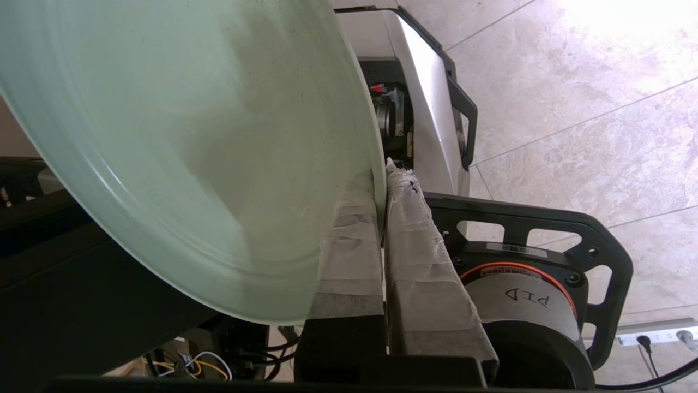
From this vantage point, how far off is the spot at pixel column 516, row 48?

875 millimetres.

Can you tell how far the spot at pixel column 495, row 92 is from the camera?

940 millimetres.

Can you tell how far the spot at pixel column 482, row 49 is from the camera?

901 millimetres.

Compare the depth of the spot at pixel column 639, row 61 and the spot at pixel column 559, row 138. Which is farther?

The spot at pixel column 559, row 138.

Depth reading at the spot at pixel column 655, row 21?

763 millimetres.

